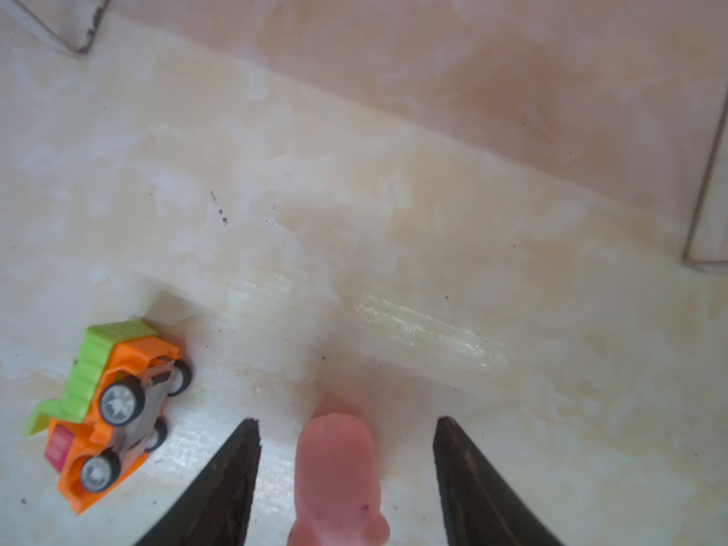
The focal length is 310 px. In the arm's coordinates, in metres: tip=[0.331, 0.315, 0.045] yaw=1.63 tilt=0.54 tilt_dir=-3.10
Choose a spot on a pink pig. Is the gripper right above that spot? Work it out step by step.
Pink pig: pixel (337, 493)
Going straight down, the gripper lands at: (342, 408)
Offset right in the image ≈ -0.002 m
Offset up in the image ≈ -0.021 m
Image right, in the arm's axes = (cos(yaw), sin(yaw)) = (cos(1.63), sin(1.63)) = (-0.059, 0.998)
Image up, in the arm's axes = (-sin(yaw), cos(yaw)) = (-0.998, -0.059)
Move = offset right × image right + offset up × image up = -0.002 × (-0.059, 0.998) + (-0.021) × (-0.998, -0.059) = (0.021, -0.001) m
Goal = tip + move = (0.331, 0.315) + (0.021, -0.001) = (0.352, 0.314) m
Length of the move = √(0.021² + (-0.001)²) = 0.021 m
Lined up (within 0.02 m)? 0.021 ≥ 0.02, so no
